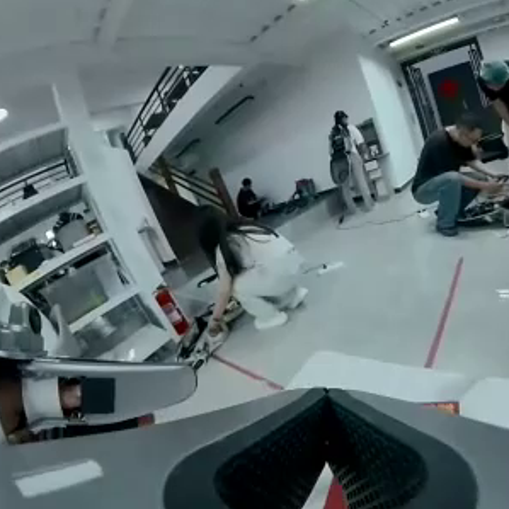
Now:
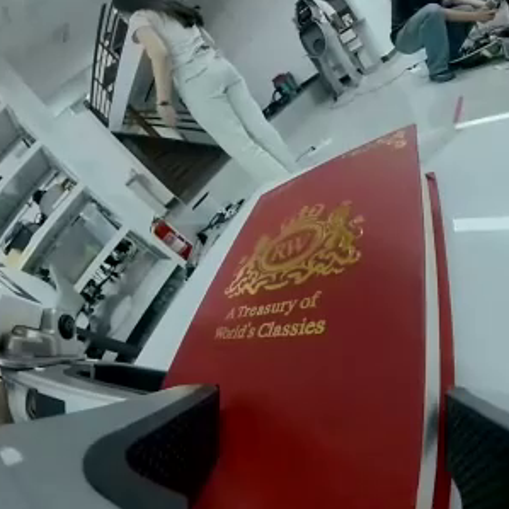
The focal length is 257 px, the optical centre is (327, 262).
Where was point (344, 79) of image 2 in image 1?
[358, 199]
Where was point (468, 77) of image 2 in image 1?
[469, 237]
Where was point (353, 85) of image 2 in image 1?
[364, 209]
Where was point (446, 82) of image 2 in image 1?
[450, 237]
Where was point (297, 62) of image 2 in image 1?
[320, 171]
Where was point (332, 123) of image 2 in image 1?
[341, 244]
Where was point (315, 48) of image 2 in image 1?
[340, 177]
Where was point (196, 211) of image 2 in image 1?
[199, 289]
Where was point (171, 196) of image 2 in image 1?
[172, 256]
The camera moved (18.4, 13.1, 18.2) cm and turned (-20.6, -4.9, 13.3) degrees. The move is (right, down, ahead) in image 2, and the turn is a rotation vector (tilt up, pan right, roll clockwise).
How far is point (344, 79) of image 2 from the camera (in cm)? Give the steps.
Same point in image 1: (358, 199)
Lens distortion: too large to triangulate
Depth ≈ 345.9 cm
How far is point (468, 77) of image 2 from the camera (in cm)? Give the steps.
Same point in image 1: (469, 237)
Lens distortion: too large to triangulate
Depth ≈ 130.1 cm
